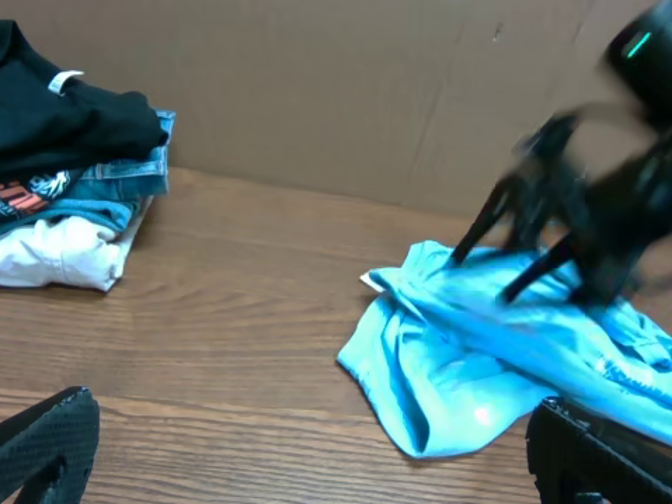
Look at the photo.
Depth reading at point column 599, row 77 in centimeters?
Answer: roughly 58.8 cm
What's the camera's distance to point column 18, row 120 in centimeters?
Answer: roughly 31.6 cm
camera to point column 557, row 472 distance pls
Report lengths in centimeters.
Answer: roughly 8.7 cm
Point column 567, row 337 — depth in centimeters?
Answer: roughly 36.5 cm
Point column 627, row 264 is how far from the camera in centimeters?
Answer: roughly 29.8 cm
